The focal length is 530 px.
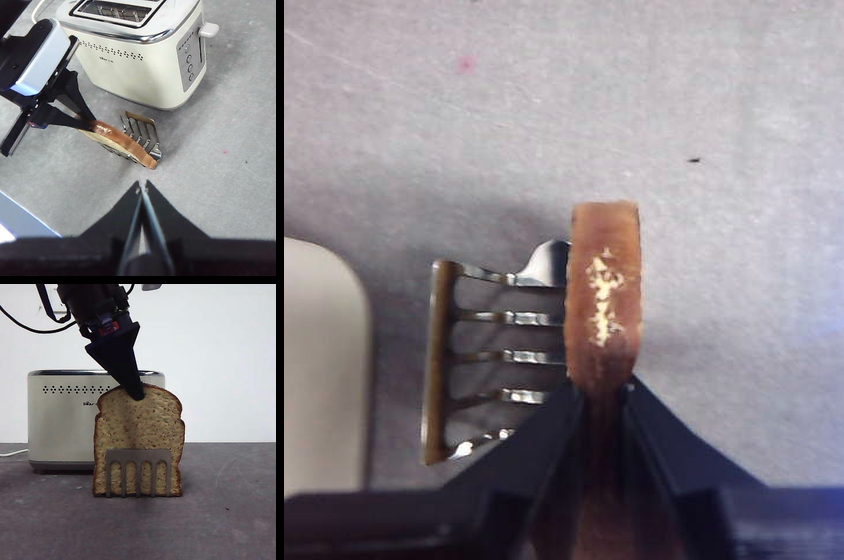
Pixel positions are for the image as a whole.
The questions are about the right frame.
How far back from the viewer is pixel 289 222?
0.309m

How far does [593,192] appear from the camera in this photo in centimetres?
26.9

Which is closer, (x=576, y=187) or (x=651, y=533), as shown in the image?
(x=651, y=533)

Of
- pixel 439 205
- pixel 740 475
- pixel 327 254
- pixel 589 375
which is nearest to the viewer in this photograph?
pixel 740 475

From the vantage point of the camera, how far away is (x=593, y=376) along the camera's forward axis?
115mm

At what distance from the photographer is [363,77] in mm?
306

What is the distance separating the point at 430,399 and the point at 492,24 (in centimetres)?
20.1

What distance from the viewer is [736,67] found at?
257 millimetres

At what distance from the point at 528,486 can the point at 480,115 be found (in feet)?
0.787

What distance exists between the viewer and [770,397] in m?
0.241

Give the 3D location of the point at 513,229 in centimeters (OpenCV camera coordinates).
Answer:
(-2.6, -2.6, 27.8)

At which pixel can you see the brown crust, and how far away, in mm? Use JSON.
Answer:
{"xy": [602, 293], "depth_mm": 114}

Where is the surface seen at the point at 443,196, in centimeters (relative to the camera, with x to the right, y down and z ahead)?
(-6.4, -4.5, 28.9)

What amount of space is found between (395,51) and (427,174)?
73 mm

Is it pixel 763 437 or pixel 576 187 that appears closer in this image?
pixel 763 437

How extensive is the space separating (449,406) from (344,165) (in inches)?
5.74

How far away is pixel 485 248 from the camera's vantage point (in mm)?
280

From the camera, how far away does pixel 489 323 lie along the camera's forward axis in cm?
27.6

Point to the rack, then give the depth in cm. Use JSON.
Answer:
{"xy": [438, 350], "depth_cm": 27.9}
